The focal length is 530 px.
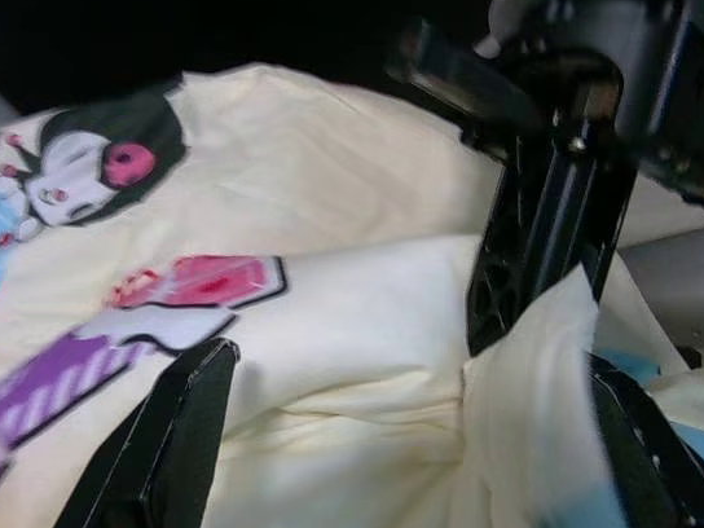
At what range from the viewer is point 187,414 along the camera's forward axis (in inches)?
3.41

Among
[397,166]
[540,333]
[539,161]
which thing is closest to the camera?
[540,333]

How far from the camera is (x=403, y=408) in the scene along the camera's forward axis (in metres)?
0.145

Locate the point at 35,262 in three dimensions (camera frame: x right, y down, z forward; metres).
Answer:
(-0.246, -0.001, 0.405)

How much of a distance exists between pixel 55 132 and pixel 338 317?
0.418 metres

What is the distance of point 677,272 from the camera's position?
0.387m

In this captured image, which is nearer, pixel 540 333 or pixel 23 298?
pixel 540 333

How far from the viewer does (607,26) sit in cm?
13.0

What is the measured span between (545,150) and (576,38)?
0.095ft

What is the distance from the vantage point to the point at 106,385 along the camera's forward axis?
143 millimetres

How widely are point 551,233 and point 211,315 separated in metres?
0.097

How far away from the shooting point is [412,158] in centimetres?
35.2

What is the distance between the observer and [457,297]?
0.149 metres

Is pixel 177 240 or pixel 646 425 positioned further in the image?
pixel 177 240

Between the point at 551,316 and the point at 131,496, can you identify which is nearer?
the point at 131,496

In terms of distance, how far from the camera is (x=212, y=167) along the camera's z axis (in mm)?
405

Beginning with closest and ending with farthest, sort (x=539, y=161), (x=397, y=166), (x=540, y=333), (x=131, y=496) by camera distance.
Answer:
(x=131, y=496) < (x=540, y=333) < (x=539, y=161) < (x=397, y=166)

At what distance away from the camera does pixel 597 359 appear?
0.090 meters

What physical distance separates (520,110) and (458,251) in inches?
1.66

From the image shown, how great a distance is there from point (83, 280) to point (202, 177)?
115mm

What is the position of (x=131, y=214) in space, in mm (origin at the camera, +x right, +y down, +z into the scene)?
(-169, -38, 402)

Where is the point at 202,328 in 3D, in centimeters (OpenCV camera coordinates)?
(-4.3, 1.8, 15.0)
